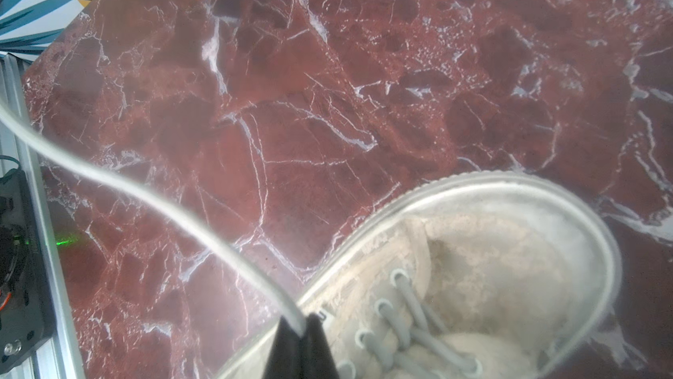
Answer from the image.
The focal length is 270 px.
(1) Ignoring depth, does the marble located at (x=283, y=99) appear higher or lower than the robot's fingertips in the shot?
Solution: Higher.
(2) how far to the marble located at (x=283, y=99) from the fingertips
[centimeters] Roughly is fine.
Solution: Approximately 18 cm.
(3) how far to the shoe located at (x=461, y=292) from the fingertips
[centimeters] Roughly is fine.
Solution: Approximately 9 cm.
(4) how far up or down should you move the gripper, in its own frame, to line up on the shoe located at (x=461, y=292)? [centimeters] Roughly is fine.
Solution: Down: 2 cm.
